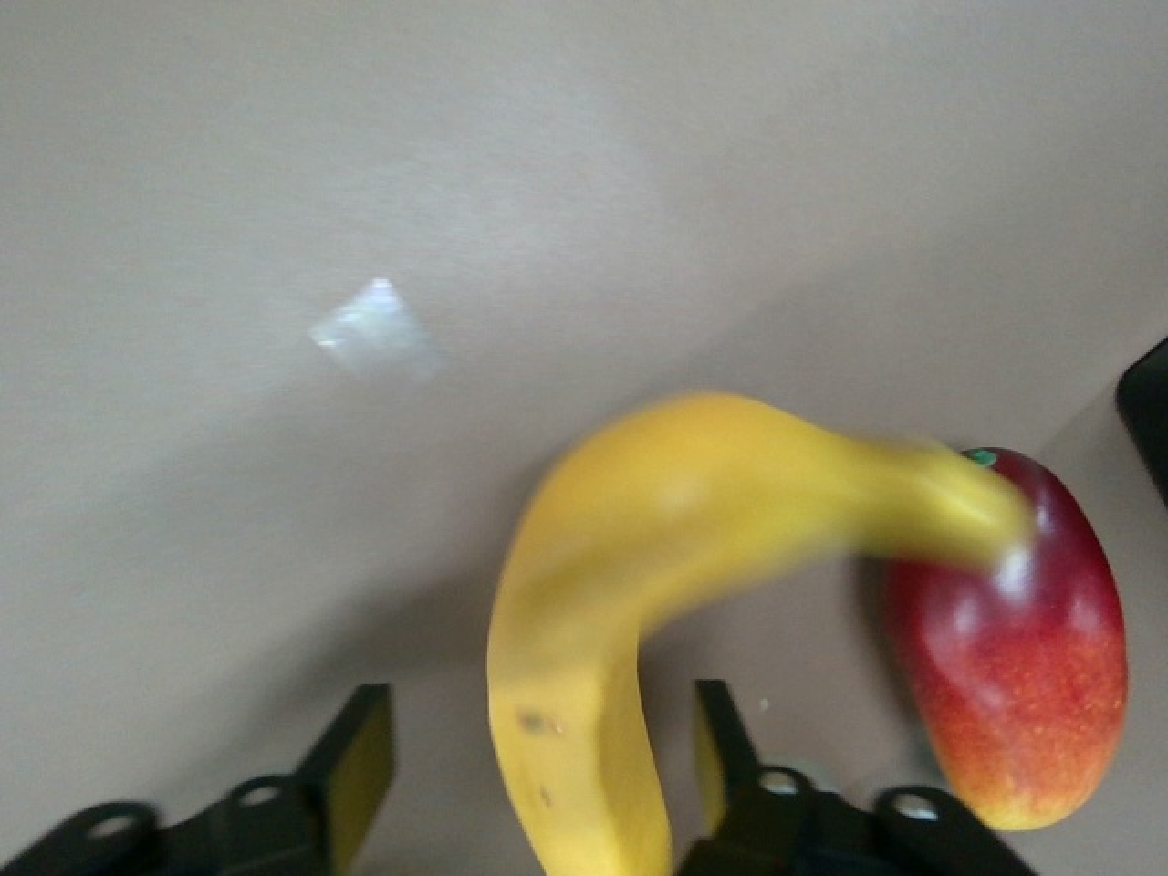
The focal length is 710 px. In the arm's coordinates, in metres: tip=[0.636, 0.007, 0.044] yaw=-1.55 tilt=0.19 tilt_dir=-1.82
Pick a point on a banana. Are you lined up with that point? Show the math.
Banana: pixel (603, 604)
Spot straight below the gripper: (545, 713)
Gap right in the image ≈ 0.012 m
Gap up in the image ≈ 0.030 m
Image right, in the arm's axes = (cos(yaw), sin(yaw)) = (cos(-1.55), sin(-1.55)) = (0.021, -1.000)
Image up, in the arm's axes = (-sin(yaw), cos(yaw)) = (1.000, 0.021)
Move = gap right × image right + gap up × image up = 0.012 × (0.021, -1.000) + 0.030 × (1.000, 0.021) = (0.030, -0.011) m
Target = tip + move = (0.636, 0.007) + (0.030, -0.011) = (0.666, -0.004) m
Length of the move = √(0.030² + (-0.011)²) = 0.032 m
Lined up (within 0.02 m)? 0.032 ≥ 0.02, so no
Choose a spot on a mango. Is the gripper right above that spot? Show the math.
Mango: pixel (1013, 667)
Spot straight below the gripper: (545, 713)
Gap right in the image ≈ 0.128 m
Gap up in the image ≈ -0.004 m
Image right, in the arm's axes = (cos(yaw), sin(yaw)) = (cos(-1.55), sin(-1.55)) = (0.021, -1.000)
Image up, in the arm's axes = (-sin(yaw), cos(yaw)) = (1.000, 0.021)
Move = gap right × image right + gap up × image up = 0.128 × (0.021, -1.000) + (-0.004) × (1.000, 0.021) = (-0.001, -0.128) m
Target = tip + move = (0.636, 0.007) + (-0.001, -0.128) = (0.635, -0.121) m
Length of the move = √((-0.001)² + (-0.128)²) = 0.128 m
Lined up (within 0.02 m)? 0.128 ≥ 0.02, so no
